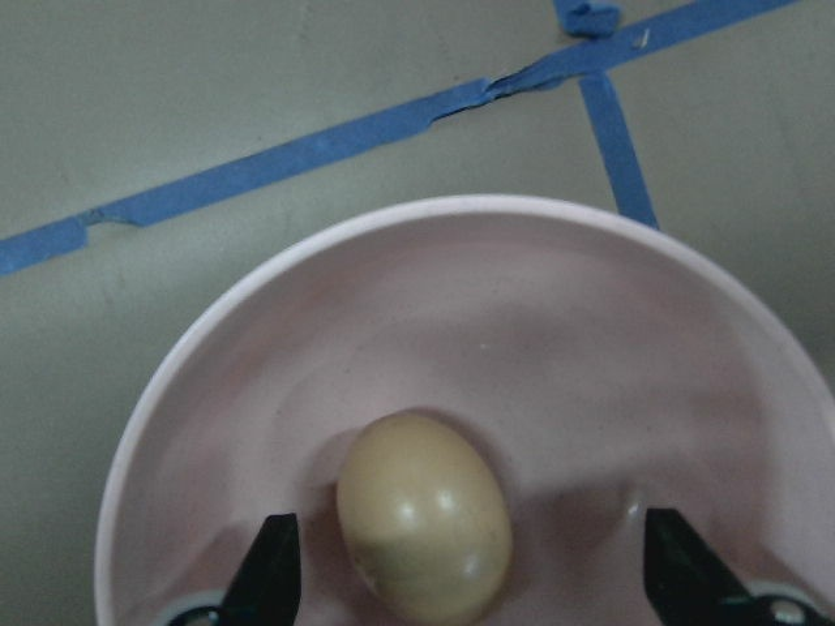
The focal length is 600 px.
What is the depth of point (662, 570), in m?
0.136
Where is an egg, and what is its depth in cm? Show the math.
Location: (424, 522)
Edge pixels: (348, 551), (500, 491)
Span in pixels = √((500 - 348)² + (551 - 491)²) = 163 px
Actual span ≈ 4.1 cm
Depth = focal length × actual span / span in pixels = 600 × 4.1 / 163 = 15.1 cm
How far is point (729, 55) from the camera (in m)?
0.174
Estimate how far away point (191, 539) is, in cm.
14.1
